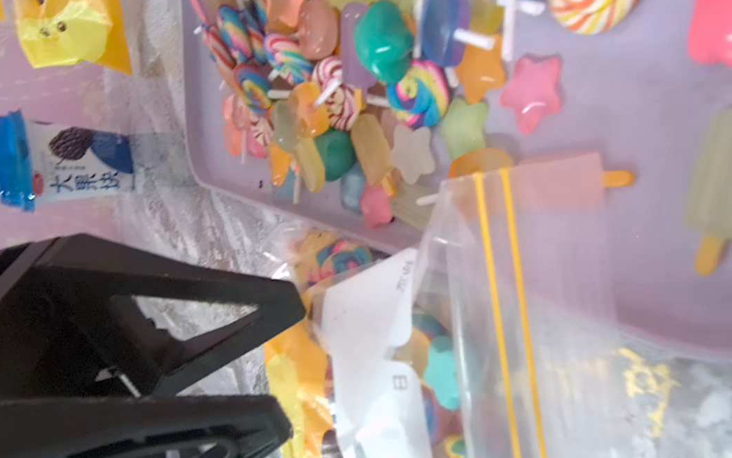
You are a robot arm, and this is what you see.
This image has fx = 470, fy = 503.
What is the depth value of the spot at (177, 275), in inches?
It's 6.4 in away.
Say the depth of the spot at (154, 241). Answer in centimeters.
Depth: 52.7 cm.
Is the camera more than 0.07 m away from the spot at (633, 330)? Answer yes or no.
Yes.
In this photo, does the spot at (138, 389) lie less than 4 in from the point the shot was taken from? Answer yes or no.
No.
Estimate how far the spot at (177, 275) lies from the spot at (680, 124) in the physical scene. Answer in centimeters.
~15.3 cm
